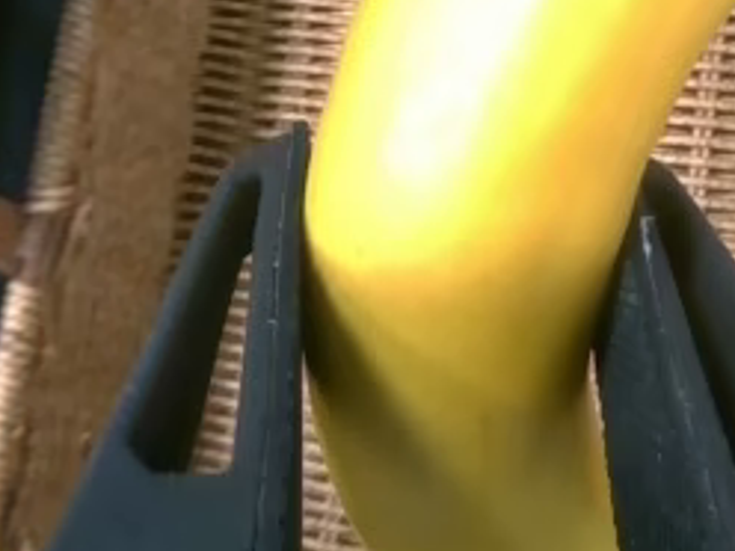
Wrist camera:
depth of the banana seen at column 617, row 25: 87 mm.
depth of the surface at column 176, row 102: 273 mm.
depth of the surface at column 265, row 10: 286 mm.
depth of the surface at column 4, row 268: 228 mm.
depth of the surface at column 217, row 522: 77 mm.
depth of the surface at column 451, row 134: 93 mm.
